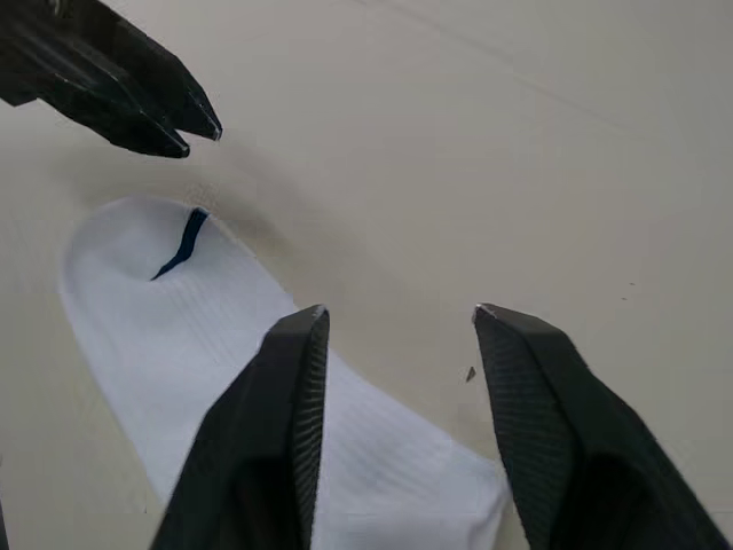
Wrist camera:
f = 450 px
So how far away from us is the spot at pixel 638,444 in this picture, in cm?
~6.0 cm
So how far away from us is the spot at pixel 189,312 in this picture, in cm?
~21.6 cm
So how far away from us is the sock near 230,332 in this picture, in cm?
~20.8 cm
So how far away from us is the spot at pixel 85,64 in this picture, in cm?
~16.9 cm
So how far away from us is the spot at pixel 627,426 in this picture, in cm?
~6.1 cm
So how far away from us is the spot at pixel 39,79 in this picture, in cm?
~17.4 cm
